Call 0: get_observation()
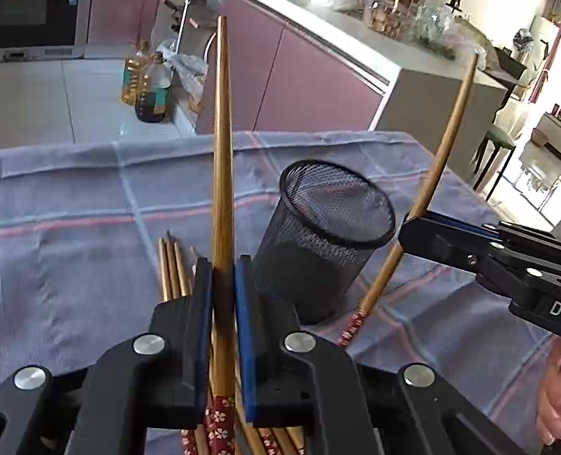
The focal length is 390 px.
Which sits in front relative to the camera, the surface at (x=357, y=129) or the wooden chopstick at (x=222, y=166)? wooden chopstick at (x=222, y=166)
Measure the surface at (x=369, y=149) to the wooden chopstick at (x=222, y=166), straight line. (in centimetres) 44.7
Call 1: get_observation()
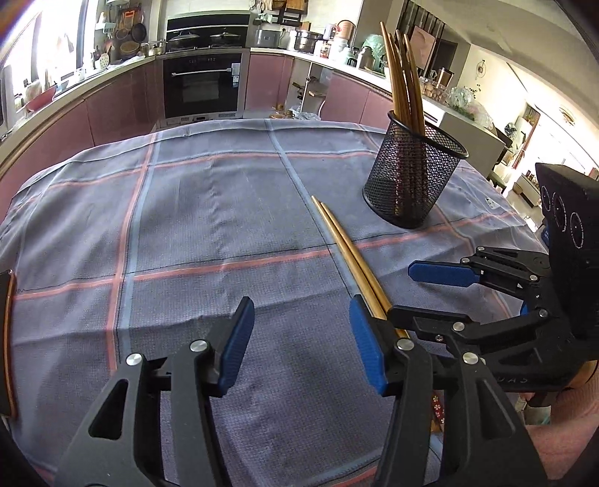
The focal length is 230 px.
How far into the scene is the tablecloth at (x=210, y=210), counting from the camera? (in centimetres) 18.9
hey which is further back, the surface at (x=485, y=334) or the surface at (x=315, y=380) surface at (x=315, y=380)
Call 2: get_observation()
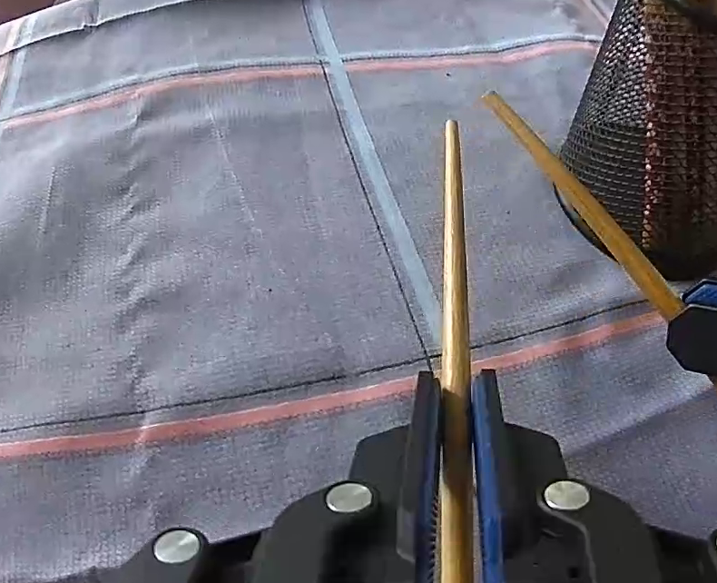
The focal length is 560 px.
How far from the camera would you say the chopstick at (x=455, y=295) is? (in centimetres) 13.5
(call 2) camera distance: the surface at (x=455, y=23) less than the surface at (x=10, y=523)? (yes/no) no
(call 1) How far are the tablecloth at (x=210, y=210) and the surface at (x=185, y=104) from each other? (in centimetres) 233.4
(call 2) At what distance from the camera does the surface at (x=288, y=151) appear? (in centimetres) 20.7
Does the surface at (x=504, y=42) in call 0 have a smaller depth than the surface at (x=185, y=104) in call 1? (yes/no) no
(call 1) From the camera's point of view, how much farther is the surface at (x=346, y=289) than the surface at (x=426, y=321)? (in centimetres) 5.3
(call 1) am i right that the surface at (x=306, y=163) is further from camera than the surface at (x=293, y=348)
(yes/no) yes
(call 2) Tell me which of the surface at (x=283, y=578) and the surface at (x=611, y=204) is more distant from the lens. surface at (x=611, y=204)
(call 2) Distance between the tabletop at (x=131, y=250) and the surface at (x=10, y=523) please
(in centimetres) 9.7
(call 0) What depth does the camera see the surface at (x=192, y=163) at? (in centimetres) 39.1
